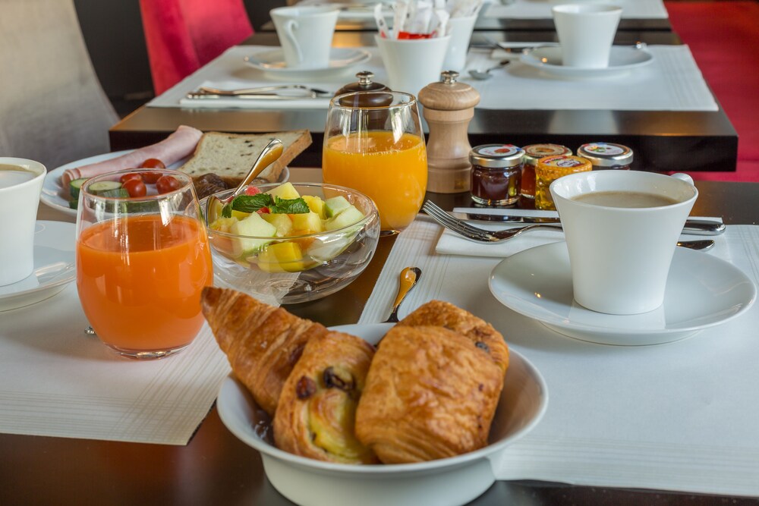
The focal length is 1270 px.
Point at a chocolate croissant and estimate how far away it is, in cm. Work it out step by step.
Pixel: (427, 395)
Edge pixels: (360, 441), (488, 354)
Size in the image = sqrt((488 - 360)^2 + (441 - 354)^2) = 155 px
Actual size: about 7.7 cm
Distance = focal length * actual size / size in the image = 1270 * 7.7 / 155 = 63.1 cm
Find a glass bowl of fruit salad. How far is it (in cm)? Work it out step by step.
Pixel: (291, 240)
Edge pixels: (210, 243), (379, 235)
Size in the image = sqrt((379 - 210)^2 + (243 - 235)^2) = 169 px
Actual size: about 11.4 cm
Distance = focal length * actual size / size in the image = 1270 * 11.4 / 169 = 85.7 cm
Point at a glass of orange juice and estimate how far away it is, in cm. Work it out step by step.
Pixel: (143, 260)
Edge pixels: (135, 171), (150, 357)
Size in the image = sqrt((150 - 135)^2 + (357 - 171)^2) = 187 px
Actual size: about 11.3 cm
Distance = focal length * actual size / size in the image = 1270 * 11.3 / 187 = 76.7 cm
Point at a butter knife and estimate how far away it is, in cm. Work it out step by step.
Pixel: (511, 218)
Edge pixels: (454, 214), (722, 227)
Size in the image = sqrt((722 - 454)^2 + (227 - 214)^2) = 268 px
Actual size: about 20.1 cm
Distance = focal length * actual size / size in the image = 1270 * 20.1 / 268 = 95.2 cm
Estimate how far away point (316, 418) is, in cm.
64.0
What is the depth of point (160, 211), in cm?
75.0
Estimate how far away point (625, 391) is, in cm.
73.4
